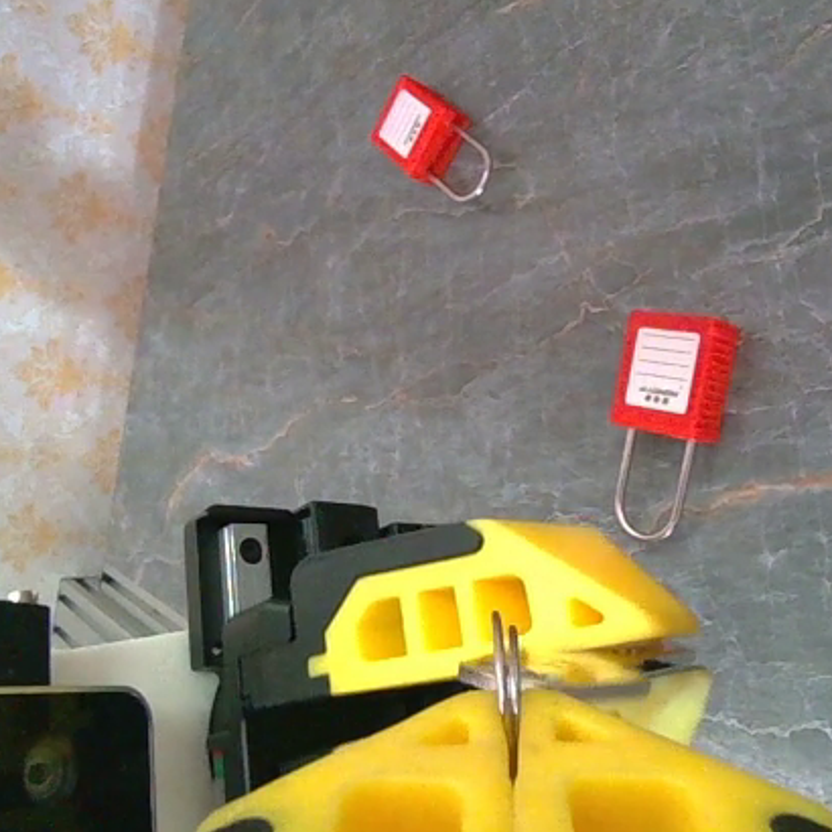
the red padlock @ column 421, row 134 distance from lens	395 millimeters.
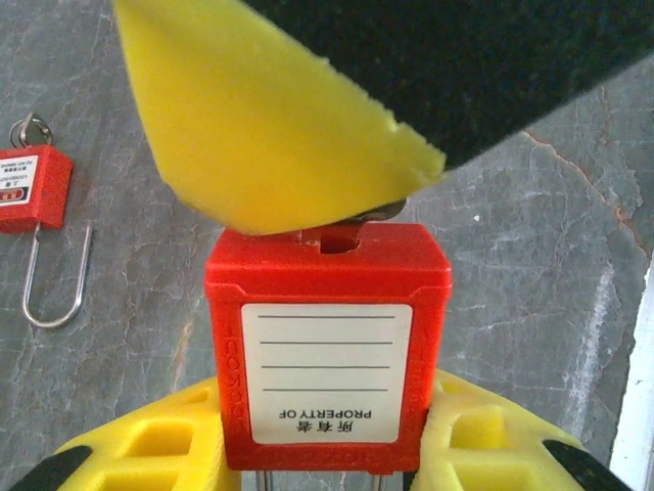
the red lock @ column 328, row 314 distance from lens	62 millimeters.
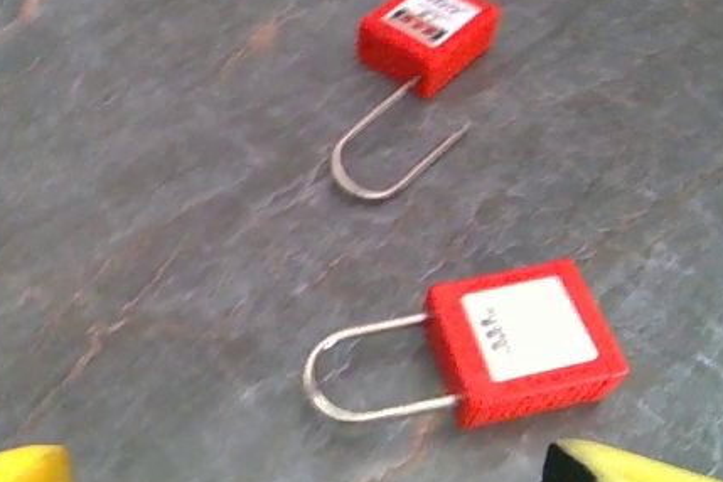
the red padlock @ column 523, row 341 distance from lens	183 millimeters.
